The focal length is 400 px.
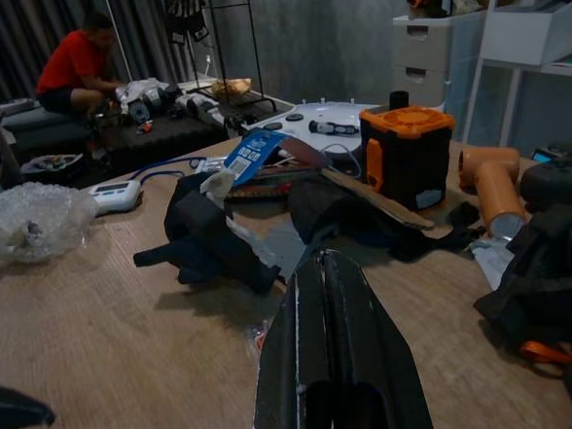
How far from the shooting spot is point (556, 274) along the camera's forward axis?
0.223m

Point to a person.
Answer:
(74, 63)

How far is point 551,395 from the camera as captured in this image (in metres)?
0.225

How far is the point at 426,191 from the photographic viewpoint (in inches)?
15.97

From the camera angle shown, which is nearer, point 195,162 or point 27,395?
point 27,395

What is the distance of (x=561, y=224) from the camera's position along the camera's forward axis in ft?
0.735

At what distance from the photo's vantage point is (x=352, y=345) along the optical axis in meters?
0.069

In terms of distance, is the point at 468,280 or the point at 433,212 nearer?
the point at 468,280

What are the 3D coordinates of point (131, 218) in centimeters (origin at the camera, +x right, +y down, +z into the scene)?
(-19.9, 0.5, 51.3)

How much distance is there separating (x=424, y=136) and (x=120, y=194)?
0.390 meters

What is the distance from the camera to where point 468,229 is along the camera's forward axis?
14.58 inches

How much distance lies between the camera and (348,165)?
52.3cm

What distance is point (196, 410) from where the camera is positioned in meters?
0.244

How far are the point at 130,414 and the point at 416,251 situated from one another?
0.857 ft

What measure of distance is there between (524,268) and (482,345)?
62 mm

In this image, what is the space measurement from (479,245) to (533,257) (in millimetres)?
116

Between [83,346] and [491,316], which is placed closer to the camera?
[491,316]

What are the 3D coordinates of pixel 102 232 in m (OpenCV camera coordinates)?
(-0.224, 0.021, 0.485)
